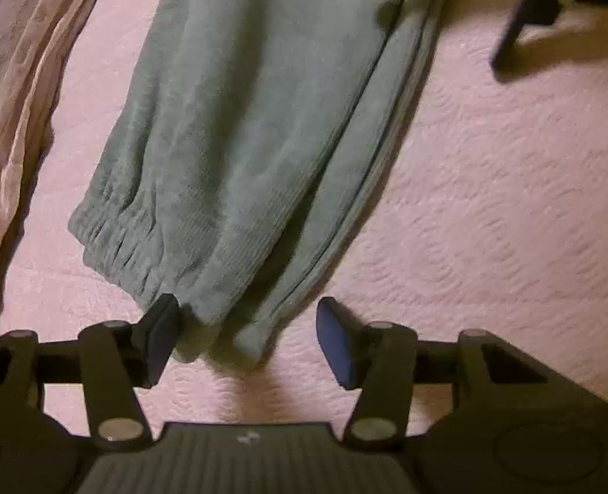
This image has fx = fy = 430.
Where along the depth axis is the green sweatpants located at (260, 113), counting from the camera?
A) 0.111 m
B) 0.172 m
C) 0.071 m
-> B) 0.172 m
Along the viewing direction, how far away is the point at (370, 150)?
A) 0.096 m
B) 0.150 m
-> B) 0.150 m
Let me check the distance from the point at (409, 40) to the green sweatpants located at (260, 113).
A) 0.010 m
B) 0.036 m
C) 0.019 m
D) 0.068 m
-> D) 0.068 m
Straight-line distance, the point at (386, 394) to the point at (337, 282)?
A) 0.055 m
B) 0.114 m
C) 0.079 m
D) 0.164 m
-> C) 0.079 m
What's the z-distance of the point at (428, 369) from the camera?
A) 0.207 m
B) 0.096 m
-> B) 0.096 m
